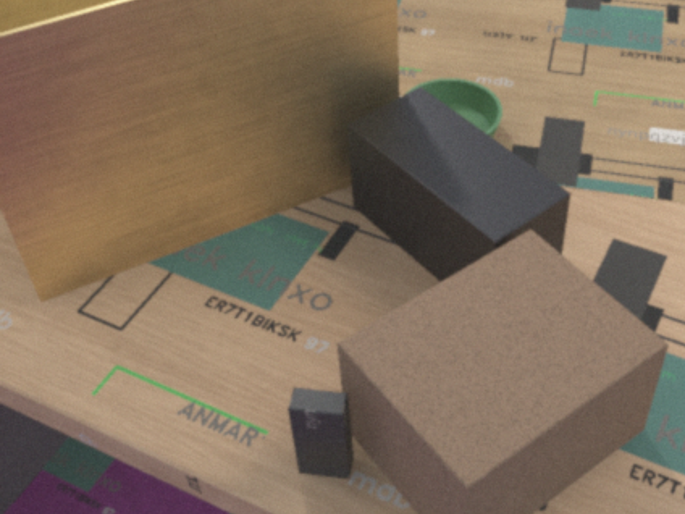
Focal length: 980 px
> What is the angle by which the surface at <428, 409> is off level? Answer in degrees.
0
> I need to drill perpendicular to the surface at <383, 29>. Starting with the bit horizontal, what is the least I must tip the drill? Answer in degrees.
0
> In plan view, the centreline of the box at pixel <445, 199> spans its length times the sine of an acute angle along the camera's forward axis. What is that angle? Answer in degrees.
53
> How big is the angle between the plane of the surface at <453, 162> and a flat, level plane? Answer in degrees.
0
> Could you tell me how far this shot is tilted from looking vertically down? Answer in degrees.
43
